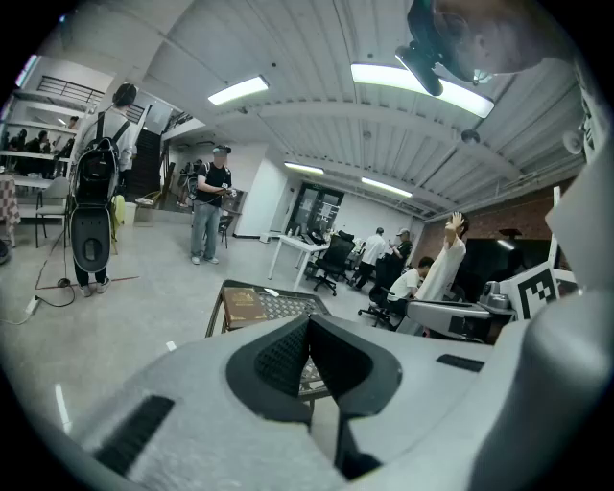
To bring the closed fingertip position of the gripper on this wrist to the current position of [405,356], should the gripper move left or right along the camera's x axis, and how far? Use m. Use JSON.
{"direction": "right", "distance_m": 0.036}

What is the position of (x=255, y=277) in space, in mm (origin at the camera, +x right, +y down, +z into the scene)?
(-797, 545, 2208)

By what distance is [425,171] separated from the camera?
222.4 centimetres

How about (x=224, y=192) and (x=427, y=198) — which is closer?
(x=224, y=192)

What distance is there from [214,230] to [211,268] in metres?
0.564

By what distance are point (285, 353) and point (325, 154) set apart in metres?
4.097

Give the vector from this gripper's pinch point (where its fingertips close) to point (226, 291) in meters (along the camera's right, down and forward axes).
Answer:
(-0.366, 0.163, 0.484)

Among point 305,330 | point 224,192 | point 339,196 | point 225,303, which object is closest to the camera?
point 305,330

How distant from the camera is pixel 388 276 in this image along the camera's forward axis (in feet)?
6.990

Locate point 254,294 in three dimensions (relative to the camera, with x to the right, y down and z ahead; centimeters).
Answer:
(-24.3, 24.6, 64.9)

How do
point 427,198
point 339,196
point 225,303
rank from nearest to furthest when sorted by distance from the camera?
point 225,303 → point 427,198 → point 339,196

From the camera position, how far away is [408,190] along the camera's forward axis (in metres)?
2.714

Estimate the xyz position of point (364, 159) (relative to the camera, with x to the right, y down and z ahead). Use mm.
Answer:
(1334, -1923, 2910)

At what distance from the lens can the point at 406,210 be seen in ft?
13.172

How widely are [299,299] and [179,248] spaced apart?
7.668ft

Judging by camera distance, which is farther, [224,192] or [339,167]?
[339,167]

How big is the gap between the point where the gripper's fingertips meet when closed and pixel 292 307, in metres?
0.729

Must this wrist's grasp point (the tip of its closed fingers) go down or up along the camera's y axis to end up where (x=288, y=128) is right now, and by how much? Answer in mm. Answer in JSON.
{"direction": "up", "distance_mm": 2527}

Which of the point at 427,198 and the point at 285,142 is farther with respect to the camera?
the point at 285,142

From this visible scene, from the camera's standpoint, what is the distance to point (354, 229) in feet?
14.957

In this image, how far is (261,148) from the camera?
11.623ft

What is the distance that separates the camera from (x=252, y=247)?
3.520 meters

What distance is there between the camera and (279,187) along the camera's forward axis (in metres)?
4.537

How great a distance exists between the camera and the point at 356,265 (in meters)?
3.585

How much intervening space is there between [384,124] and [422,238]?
3800 millimetres

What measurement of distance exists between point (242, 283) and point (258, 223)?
3815mm

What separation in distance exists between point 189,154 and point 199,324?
628.3cm
